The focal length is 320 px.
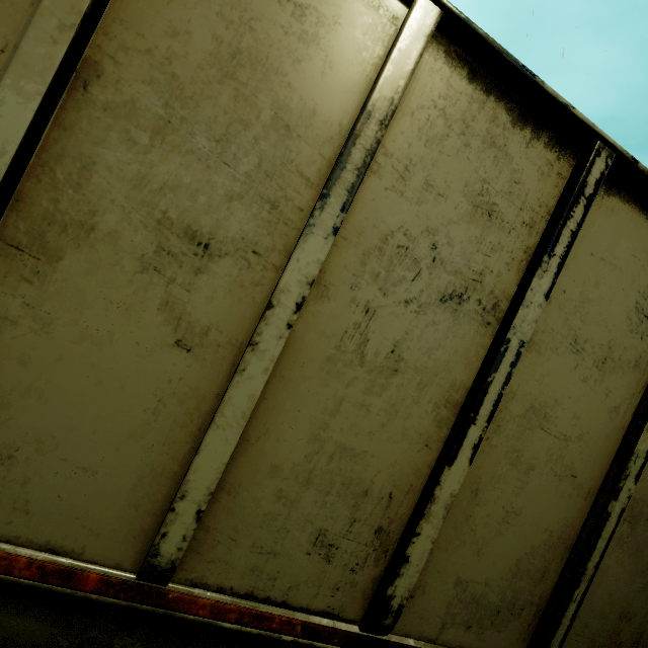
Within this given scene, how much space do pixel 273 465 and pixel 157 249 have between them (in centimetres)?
109

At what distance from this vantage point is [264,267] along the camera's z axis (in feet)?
4.72

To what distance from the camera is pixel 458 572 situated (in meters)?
1.82

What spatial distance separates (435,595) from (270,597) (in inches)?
36.4

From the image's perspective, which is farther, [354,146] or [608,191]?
[608,191]

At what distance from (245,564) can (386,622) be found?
80 cm

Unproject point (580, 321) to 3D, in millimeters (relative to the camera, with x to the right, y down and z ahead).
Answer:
(1468, -14, 1853)

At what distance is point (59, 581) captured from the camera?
1.34 meters

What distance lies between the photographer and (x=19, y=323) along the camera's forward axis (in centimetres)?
125

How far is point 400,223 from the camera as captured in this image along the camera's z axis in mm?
1560

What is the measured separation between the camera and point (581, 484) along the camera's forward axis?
6.45 feet

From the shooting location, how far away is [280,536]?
5.14 feet

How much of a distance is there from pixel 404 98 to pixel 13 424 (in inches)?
85.4

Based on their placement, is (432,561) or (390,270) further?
(432,561)

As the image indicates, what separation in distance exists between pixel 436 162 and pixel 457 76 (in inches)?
16.4

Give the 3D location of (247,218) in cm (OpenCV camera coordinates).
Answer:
(-33, -46, 140)

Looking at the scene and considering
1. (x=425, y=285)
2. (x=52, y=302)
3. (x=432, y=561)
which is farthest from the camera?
(x=432, y=561)

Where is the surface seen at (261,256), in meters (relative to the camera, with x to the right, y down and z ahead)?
(-0.27, -0.30, 1.43)

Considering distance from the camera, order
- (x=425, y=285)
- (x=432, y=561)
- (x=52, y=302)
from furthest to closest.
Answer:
(x=432, y=561) → (x=425, y=285) → (x=52, y=302)

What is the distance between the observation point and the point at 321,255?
1.41 m

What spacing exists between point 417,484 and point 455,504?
27 centimetres

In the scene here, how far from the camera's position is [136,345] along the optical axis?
135 centimetres
